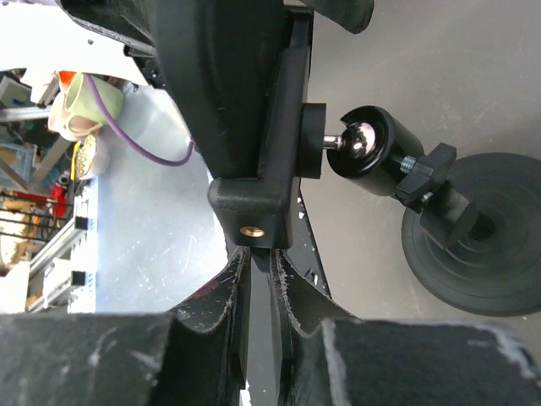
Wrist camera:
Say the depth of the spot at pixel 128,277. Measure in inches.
Close to 21.2 inches.
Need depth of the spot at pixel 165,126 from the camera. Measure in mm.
The spot at pixel 165,126 sits about 574 millimetres away.
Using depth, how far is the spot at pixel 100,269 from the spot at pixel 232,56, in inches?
It's about 25.3 inches.
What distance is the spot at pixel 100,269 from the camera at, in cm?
Estimated at 61.6 centimetres.
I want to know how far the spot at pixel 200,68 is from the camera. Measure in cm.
The camera is 6.4 centimetres from the spot at pixel 200,68.
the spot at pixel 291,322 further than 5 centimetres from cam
Yes.
